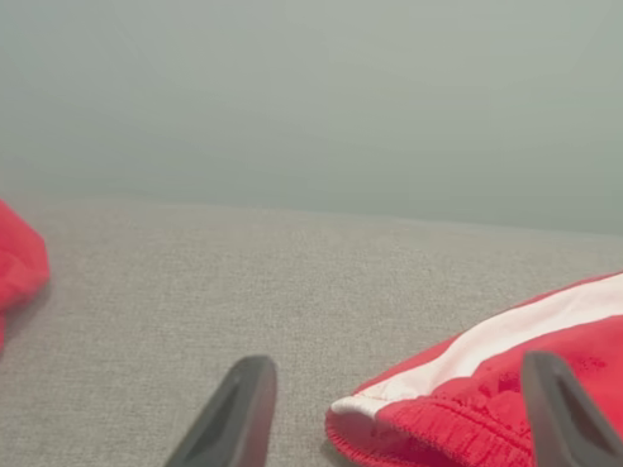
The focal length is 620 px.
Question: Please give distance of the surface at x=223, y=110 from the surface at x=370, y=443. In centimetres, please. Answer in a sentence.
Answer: The distance of the surface at x=223, y=110 from the surface at x=370, y=443 is about 56 cm.

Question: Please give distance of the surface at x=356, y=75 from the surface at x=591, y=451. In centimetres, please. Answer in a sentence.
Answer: The distance of the surface at x=356, y=75 from the surface at x=591, y=451 is about 66 cm.

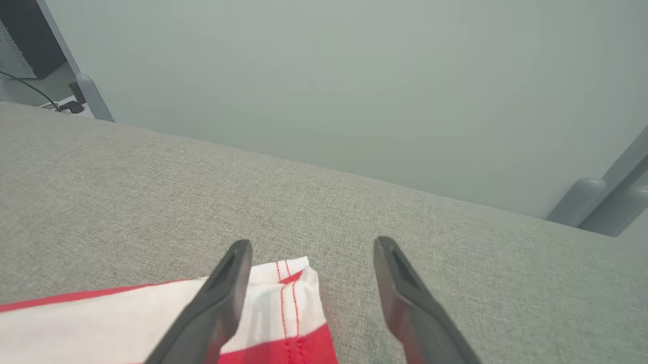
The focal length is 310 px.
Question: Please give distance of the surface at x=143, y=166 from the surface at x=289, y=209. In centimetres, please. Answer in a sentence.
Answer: The distance of the surface at x=143, y=166 from the surface at x=289, y=209 is about 12 cm.

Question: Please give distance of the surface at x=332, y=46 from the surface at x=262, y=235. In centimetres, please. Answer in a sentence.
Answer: The distance of the surface at x=332, y=46 from the surface at x=262, y=235 is about 26 cm.

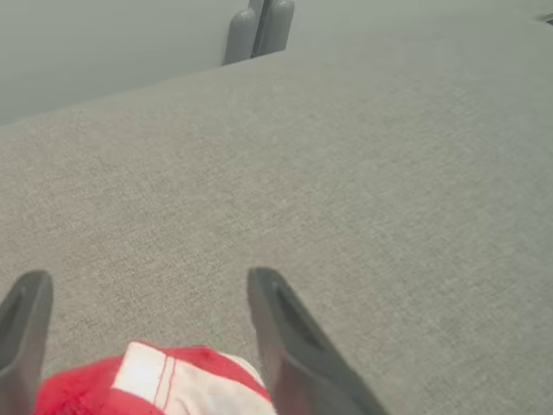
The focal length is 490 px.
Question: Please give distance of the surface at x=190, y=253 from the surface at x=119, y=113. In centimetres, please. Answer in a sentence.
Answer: The distance of the surface at x=190, y=253 from the surface at x=119, y=113 is about 13 cm.

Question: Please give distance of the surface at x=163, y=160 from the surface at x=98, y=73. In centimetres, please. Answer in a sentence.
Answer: The distance of the surface at x=163, y=160 from the surface at x=98, y=73 is about 39 cm.

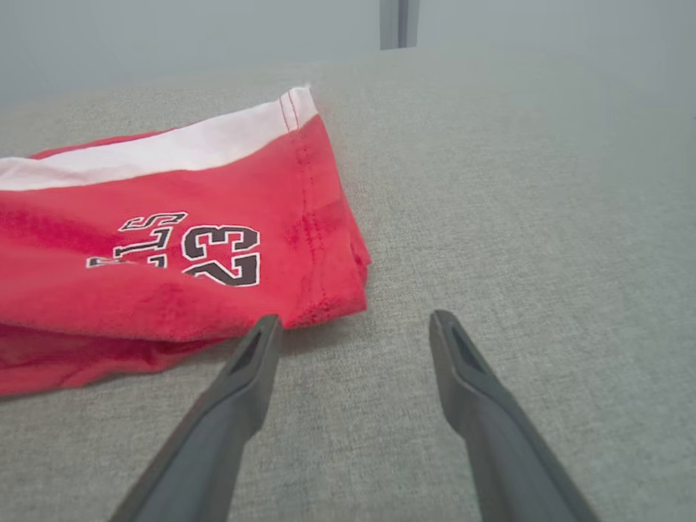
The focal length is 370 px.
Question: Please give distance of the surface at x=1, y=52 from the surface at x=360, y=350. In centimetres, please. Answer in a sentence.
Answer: The distance of the surface at x=1, y=52 from the surface at x=360, y=350 is about 77 cm.

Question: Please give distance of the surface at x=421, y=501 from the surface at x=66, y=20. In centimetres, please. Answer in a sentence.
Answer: The distance of the surface at x=421, y=501 from the surface at x=66, y=20 is about 75 cm.

